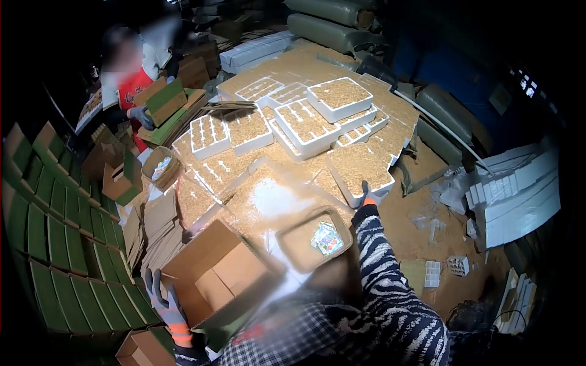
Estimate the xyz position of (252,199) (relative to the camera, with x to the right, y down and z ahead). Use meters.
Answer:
(-0.150, 0.094, 0.804)

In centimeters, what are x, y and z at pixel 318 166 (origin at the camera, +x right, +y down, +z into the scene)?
(13.3, -4.6, 78.5)

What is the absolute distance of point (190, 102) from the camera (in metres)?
0.948

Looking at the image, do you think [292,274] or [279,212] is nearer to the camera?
[292,274]

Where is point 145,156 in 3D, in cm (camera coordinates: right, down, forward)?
(-95.0, -14.4, 99.3)

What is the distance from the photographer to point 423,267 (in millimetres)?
1142

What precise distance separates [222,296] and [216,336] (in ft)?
0.624

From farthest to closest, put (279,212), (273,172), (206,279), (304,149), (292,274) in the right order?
1. (273,172)
2. (279,212)
3. (304,149)
4. (292,274)
5. (206,279)

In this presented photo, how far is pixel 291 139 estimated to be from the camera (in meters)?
0.744

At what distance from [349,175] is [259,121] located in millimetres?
463

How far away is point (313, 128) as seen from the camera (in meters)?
0.706

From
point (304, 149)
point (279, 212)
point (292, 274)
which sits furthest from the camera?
point (279, 212)

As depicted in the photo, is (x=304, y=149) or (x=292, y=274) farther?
(x=304, y=149)

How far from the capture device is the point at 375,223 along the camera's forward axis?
48.6 cm

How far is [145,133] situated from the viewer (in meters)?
0.879

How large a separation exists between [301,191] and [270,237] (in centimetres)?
22.9

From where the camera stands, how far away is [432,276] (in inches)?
42.98

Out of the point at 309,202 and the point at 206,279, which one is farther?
the point at 309,202

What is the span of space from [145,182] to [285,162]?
32.82 inches

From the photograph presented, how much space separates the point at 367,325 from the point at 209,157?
2.848 feet

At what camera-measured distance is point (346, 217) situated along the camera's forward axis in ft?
2.401

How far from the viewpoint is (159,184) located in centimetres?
77.0

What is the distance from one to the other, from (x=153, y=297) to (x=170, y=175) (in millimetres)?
656
